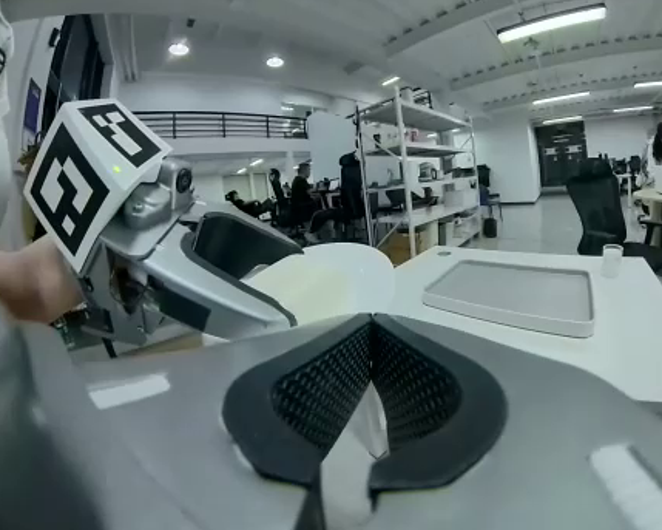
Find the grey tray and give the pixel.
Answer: [514, 295]
